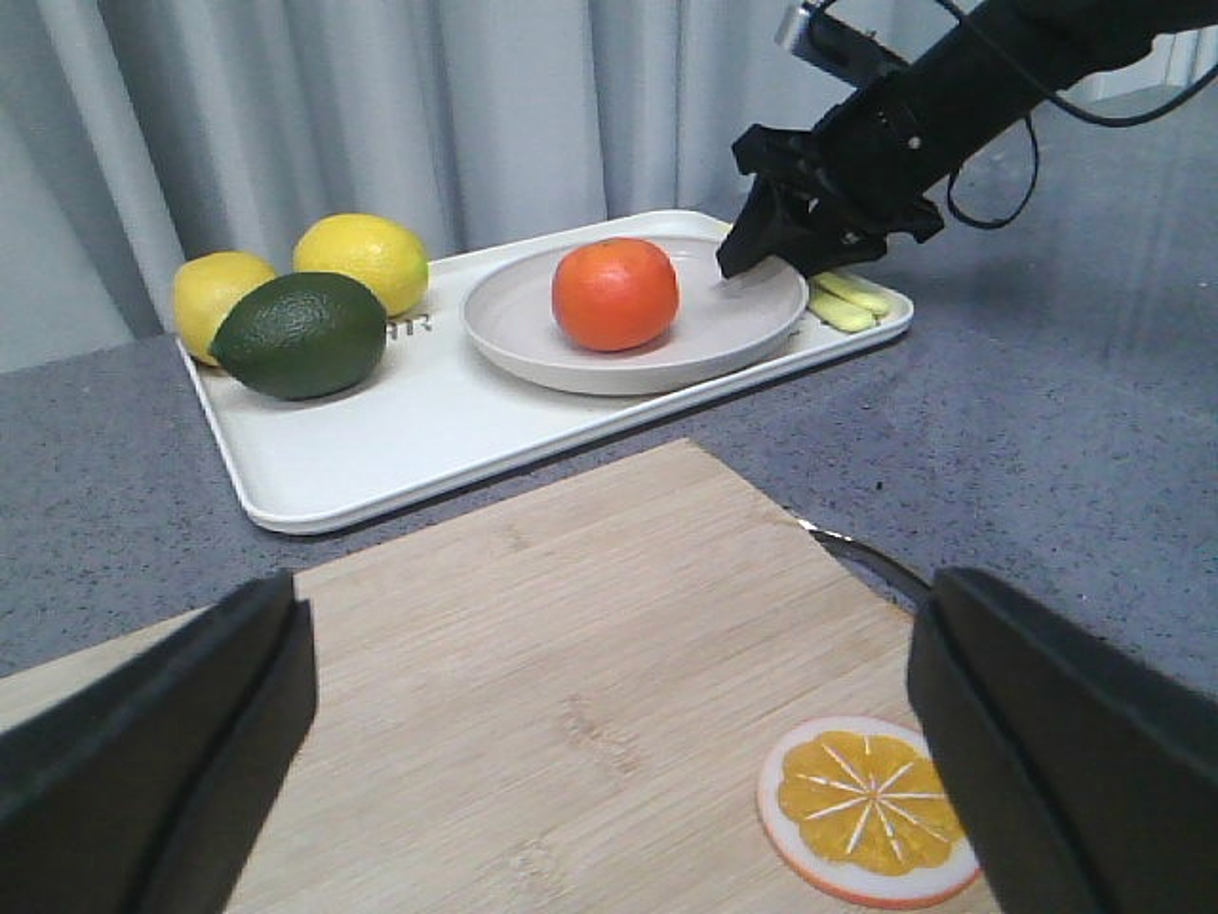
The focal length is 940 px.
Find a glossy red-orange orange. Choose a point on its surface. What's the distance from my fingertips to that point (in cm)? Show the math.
Where the fingertips would meet: at (606, 685), depth ≈ 11.6 cm
Glossy red-orange orange: at (615, 296), depth ≈ 48.3 cm
Ahead = object depth - fingertip depth = 48.3 - 11.6 = 36.7 cm
Right of the fingertips ≈ 0.3 cm
Down from the fingertips ≈ -9.6 cm
Straight-line distance = √(ahead² + right² + down²) = √(36.7² + 0.3² + (-9.6)²) = 37.9 cm
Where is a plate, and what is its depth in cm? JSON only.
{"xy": [733, 322], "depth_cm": 55.7}
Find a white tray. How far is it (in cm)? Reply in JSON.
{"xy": [442, 419], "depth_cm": 47.1}
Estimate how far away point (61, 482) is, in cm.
43.9
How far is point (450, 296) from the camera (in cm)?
61.5
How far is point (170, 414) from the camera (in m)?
0.49
